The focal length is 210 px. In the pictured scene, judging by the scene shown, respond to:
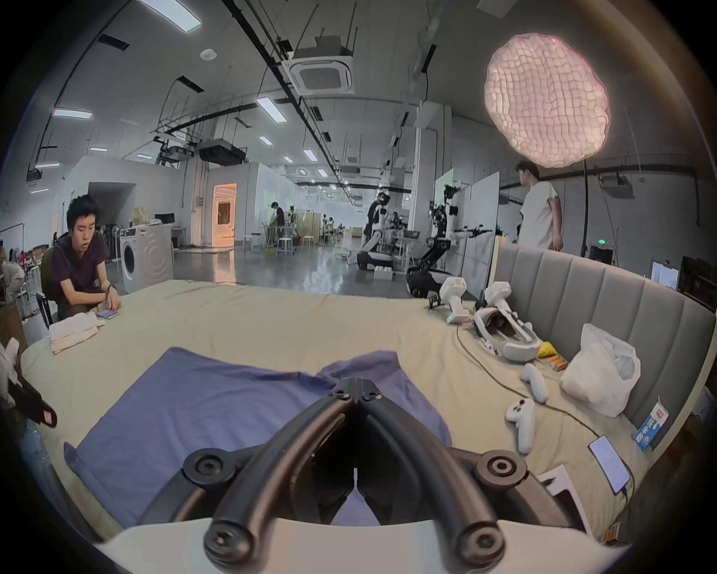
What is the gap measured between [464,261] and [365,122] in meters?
5.63

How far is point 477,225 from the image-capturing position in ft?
8.84

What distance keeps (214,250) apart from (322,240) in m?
3.40

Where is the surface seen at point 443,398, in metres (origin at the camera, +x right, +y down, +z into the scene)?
(0.182, 0.239, 0.393)

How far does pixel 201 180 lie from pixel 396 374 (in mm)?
8251

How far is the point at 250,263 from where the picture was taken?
162.68 inches

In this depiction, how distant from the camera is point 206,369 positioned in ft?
1.27

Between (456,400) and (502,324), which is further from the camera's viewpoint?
(502,324)

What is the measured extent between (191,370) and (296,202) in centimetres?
727.6

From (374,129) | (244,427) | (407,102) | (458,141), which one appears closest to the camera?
(244,427)

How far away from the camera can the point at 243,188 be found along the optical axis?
5862mm

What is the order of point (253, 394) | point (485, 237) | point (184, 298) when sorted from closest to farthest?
point (253, 394) → point (184, 298) → point (485, 237)

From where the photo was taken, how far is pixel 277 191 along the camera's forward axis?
6.68 m

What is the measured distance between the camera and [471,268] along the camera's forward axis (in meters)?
2.89

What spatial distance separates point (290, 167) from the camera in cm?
661.6

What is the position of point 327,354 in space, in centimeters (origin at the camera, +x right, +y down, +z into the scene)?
(-8.2, 17.6, 53.8)

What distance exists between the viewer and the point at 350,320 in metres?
0.76

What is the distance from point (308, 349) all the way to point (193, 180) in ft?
25.71

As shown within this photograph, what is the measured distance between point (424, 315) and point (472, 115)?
699.9cm

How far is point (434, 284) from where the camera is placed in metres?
2.50

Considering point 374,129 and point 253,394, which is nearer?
point 253,394

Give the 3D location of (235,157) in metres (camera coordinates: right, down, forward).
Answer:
(-3.990, -4.208, 5.294)

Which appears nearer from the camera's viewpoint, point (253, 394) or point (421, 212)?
point (253, 394)
